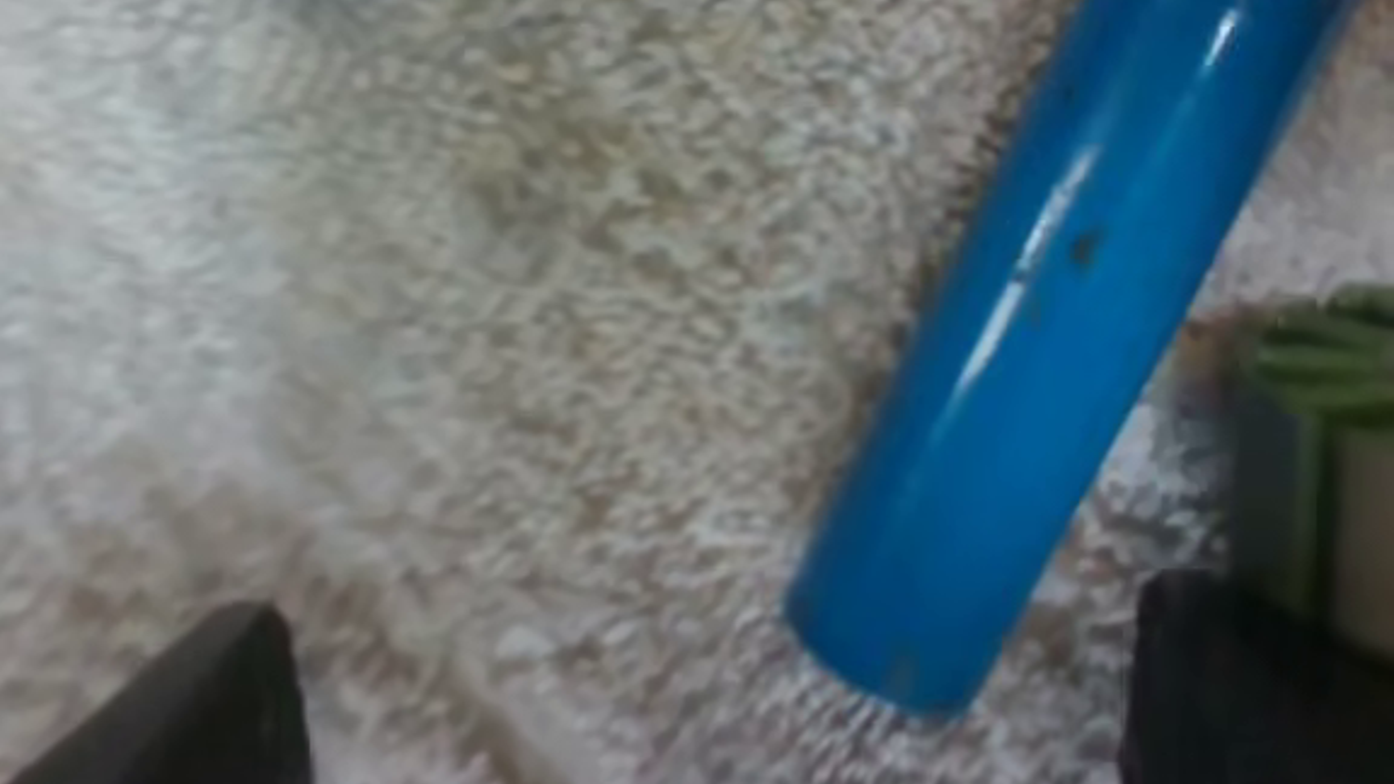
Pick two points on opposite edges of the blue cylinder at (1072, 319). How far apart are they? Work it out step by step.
Physical span ~ 1.7 cm
Edge pixels: (956, 256), (1154, 364)
Span in pixels = sqrt((1154 - 956)**2 + (364 - 256)**2) = 226 px
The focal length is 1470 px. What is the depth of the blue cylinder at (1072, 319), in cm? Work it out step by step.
Depth = focal length * physical span / span in pixels = 1470 * 1.7 / 226 = 11.1 cm
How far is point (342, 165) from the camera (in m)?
0.126
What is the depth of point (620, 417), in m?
0.131
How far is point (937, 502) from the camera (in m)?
0.116
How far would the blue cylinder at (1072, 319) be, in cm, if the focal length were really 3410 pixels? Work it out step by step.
Depth = focal length * physical span / span in pixels = 3410 * 1.7 / 226 = 25.7 cm
